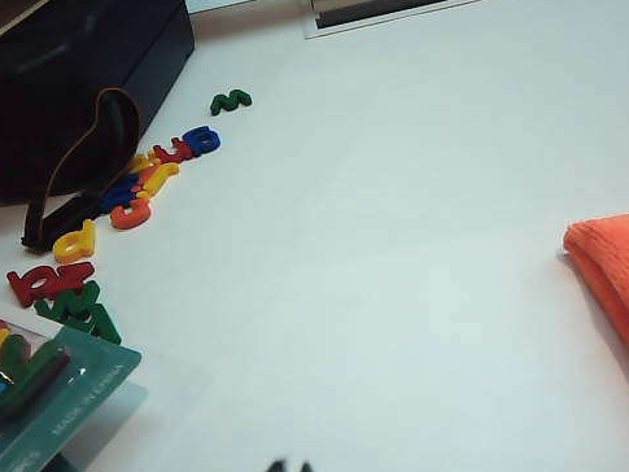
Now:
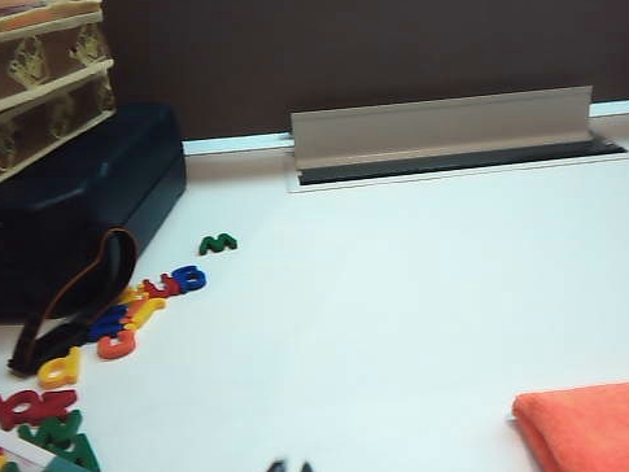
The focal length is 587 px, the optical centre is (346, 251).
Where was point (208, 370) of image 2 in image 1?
[225, 231]
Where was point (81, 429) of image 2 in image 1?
[98, 300]
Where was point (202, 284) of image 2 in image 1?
[216, 145]
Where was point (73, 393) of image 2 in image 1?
[89, 265]
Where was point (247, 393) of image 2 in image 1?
[267, 251]
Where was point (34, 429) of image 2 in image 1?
[51, 304]
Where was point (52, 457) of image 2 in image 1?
[61, 327]
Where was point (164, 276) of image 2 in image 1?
[175, 140]
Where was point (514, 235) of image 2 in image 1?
[566, 53]
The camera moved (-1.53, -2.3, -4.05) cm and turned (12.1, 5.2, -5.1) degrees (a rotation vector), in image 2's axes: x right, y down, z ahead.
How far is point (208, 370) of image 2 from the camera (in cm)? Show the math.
In image 1: (225, 231)
Lens distortion: small
With the camera's turn undone = (225, 231) rotated by (-12.1, -5.2, 5.1) degrees = (163, 343)
Shift in x = 163 - 208 = -45 px
Pixels from centre = 163 - 346 = -183 px
Depth = (focal length · move right - pixels from centre · move ahead) / shift = (587 · (-1.53) - (-183) · (-4.05)) / (-45) = (-898.11 - 741.15) / (-45) = -1639.26 / (-45) = 36.4 cm
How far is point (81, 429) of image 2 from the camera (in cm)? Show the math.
In image 1: (98, 300)
Lens distortion: small
With the camera's turn undone = (98, 300) rotated by (-12.1, -5.2, 5.1) degrees = (12, 407)
Shift in x = 12 - 81 = -69 px
Pixels from centre = 12 - 346 = -334 px
Depth = (focal length · move right - pixels from centre · move ahead) / shift = (587 · (-1.53) - (-334) · (-4.05)) / (-69) = (-898.11 - 1352.7) / (-69) = -2250.81 / (-69) = 32.6 cm
